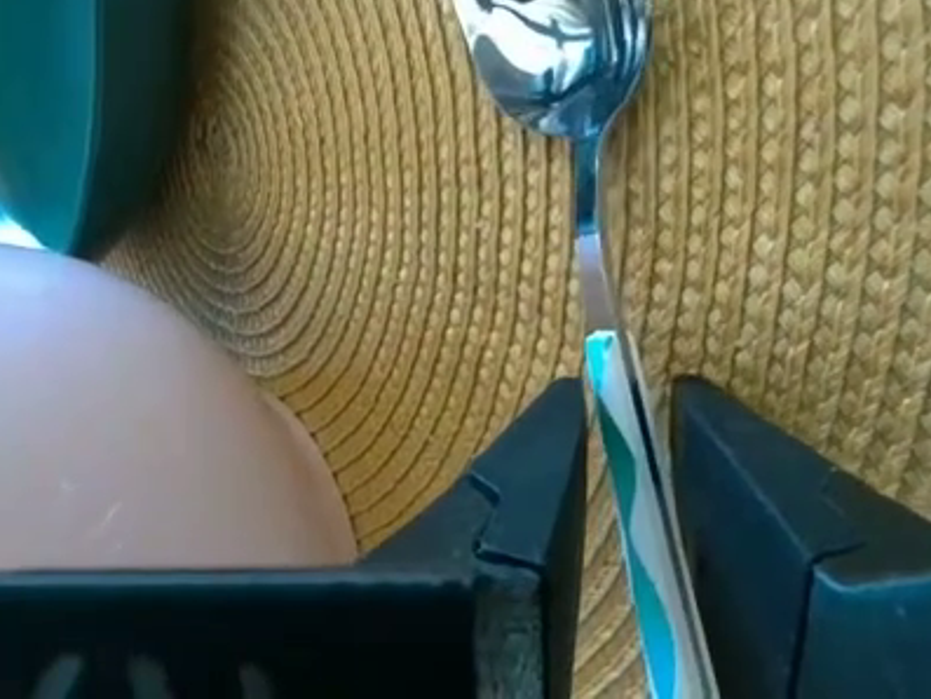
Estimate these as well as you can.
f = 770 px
Query: To reach the dark teal plate at (19,45) from the image centre, should the gripper move away from or towards the image's right edge?
Result: away from
Query: If the dark teal plate at (19,45) were pushed to the left in the image, would it end up nearer the photo's centre?
Result: no
